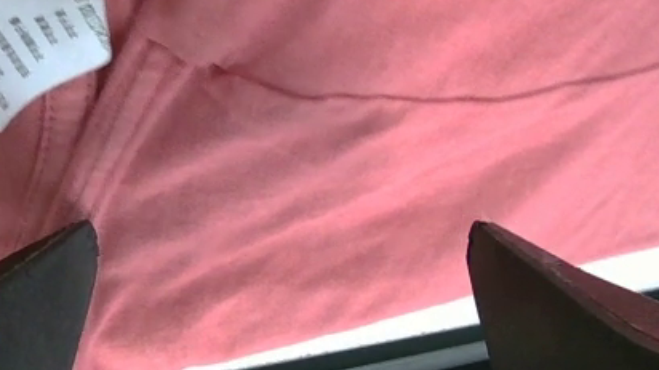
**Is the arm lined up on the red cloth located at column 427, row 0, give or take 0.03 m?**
Nope.

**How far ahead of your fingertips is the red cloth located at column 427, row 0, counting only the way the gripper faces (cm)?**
4.5 cm.

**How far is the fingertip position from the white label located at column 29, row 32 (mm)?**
70 mm.

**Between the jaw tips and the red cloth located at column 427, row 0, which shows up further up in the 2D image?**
The red cloth located at column 427, row 0.

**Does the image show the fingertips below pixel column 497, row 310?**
Nope.

